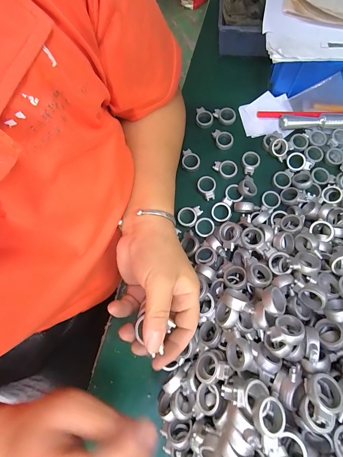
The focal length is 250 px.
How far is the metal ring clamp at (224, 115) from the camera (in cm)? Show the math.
Endpoints: (213, 115), (236, 115)
Physical size ~ 3.5 cm
Size in the image = 236 - 213 = 23 px
Depth = focal length * physical size / size in the image = 250 * 3.5 / 23 = 38.0 cm
